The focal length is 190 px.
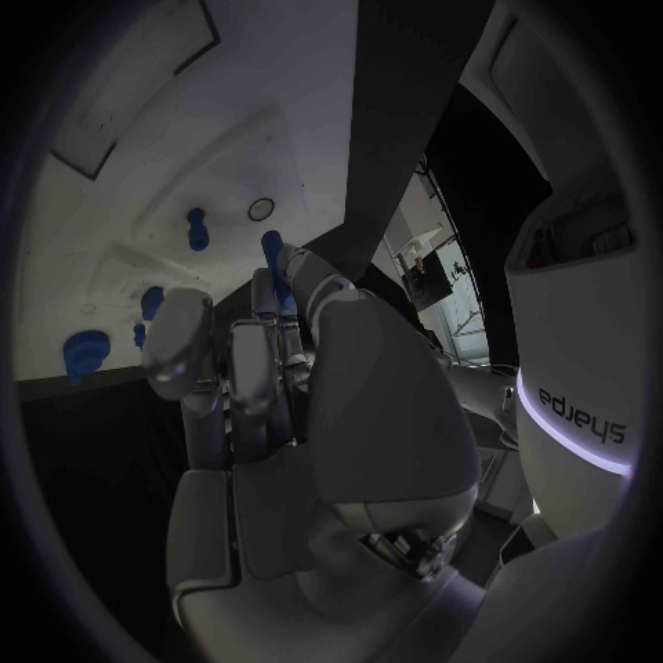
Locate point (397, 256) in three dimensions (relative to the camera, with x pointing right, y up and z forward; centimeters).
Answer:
(60.8, 51.5, 149.0)

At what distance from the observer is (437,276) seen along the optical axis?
1.416 metres

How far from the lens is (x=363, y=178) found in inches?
6.74

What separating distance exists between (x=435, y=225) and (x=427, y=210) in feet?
0.425

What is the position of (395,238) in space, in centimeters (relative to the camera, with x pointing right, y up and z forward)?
(56.3, 60.4, 138.7)

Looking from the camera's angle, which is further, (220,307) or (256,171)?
(220,307)

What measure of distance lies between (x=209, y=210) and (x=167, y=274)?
67 millimetres

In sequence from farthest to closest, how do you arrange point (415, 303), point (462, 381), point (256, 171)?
point (415, 303), point (462, 381), point (256, 171)

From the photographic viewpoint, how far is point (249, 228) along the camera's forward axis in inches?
5.78

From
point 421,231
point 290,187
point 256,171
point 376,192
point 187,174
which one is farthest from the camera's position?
point 421,231

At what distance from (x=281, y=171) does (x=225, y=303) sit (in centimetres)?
20.0

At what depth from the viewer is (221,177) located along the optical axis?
0.088m

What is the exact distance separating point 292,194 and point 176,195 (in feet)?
0.296

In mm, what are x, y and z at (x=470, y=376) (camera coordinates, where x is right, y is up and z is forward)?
(375, -95, 395)

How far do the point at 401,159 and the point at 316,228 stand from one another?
4.73 inches

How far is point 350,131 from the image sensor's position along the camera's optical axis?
0.364ft

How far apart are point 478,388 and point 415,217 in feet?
4.287

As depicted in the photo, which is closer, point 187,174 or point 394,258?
point 187,174

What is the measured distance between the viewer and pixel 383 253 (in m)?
1.464

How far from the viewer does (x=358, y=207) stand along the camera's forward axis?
22.2cm

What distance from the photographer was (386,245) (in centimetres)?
146.2

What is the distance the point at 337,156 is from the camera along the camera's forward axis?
0.130 m

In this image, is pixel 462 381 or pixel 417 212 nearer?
pixel 462 381
